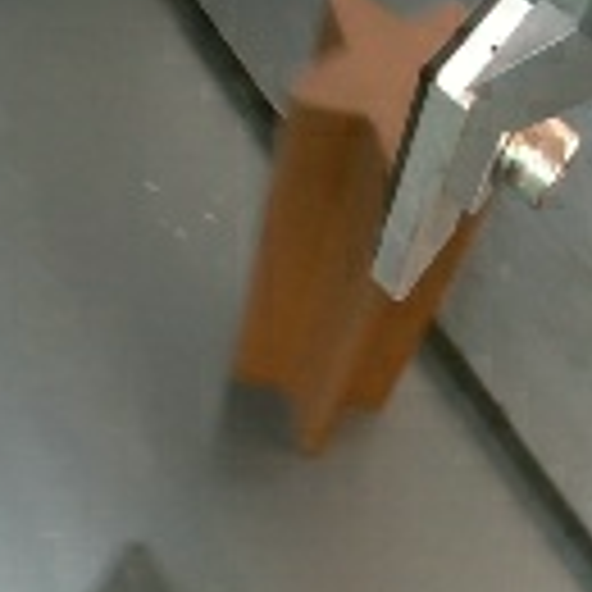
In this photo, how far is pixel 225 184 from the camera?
0.27m

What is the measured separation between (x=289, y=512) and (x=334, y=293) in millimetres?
61

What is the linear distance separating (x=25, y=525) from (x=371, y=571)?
0.10m

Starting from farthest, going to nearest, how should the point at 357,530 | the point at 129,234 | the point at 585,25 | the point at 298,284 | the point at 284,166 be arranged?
the point at 129,234, the point at 357,530, the point at 298,284, the point at 284,166, the point at 585,25

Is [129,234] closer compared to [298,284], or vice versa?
[298,284]

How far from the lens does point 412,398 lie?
25.1 cm

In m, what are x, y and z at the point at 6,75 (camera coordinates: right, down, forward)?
(-0.117, -0.067, 0.272)

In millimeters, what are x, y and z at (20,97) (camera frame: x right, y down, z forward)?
(-109, -59, 268)

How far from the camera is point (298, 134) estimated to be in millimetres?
164

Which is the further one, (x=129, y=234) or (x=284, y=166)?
(x=129, y=234)

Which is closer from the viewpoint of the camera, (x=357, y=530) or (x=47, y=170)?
(x=357, y=530)

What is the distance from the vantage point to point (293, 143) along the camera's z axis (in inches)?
6.58

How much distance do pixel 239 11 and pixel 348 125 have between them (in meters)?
0.14

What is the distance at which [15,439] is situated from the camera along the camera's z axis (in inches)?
8.41

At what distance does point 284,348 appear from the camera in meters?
0.22

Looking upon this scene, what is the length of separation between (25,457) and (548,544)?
0.535 ft

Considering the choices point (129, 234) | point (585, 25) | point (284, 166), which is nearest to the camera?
point (585, 25)

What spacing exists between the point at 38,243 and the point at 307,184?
0.12m

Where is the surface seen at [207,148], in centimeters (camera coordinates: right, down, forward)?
(-3.5, -4.4, 27.8)

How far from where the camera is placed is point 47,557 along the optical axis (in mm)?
202

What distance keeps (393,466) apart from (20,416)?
119 millimetres

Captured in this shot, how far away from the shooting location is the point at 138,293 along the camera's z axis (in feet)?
0.80

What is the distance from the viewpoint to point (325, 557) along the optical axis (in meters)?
0.22
